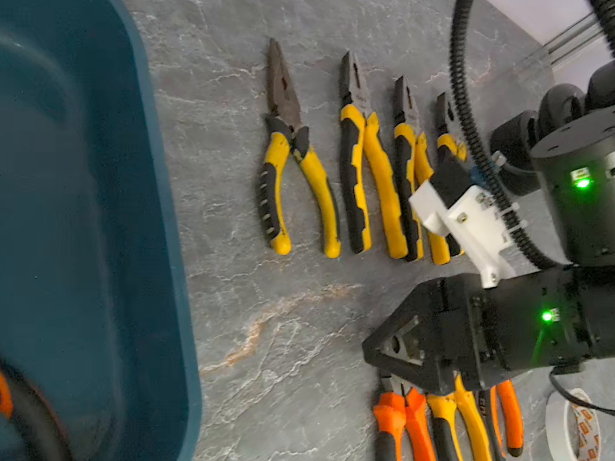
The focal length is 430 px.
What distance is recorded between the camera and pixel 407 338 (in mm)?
259

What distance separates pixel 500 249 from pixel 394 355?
9.1 cm

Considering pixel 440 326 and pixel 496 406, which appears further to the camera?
pixel 496 406

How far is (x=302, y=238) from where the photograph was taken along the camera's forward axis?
0.33 m

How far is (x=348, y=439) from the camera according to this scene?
300mm

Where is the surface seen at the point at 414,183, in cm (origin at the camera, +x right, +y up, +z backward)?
(10.5, 4.2, -41.9)

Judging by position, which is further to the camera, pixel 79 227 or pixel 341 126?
pixel 341 126

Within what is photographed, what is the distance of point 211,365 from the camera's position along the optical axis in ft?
0.89

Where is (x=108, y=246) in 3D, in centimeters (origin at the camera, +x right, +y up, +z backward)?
(-9.8, -1.0, -25.8)

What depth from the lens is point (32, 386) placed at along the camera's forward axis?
218mm

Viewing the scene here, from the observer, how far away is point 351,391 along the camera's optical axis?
31.3 cm

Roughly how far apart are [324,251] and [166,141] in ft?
0.39

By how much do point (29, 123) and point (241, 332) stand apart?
5.70 inches

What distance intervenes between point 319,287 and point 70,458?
0.17m

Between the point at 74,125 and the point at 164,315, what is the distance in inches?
4.64

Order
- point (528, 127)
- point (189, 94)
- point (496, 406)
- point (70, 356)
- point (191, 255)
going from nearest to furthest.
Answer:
point (70, 356), point (191, 255), point (189, 94), point (496, 406), point (528, 127)

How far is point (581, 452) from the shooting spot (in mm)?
412

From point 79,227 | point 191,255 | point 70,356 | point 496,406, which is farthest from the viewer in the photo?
point 496,406

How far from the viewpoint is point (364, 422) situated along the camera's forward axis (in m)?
0.31

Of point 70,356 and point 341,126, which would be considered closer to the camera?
point 70,356

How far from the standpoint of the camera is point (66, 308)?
24.4 cm

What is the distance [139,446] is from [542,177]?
22.7 centimetres

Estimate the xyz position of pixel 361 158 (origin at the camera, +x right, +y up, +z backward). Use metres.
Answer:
(0.051, 0.058, -0.392)
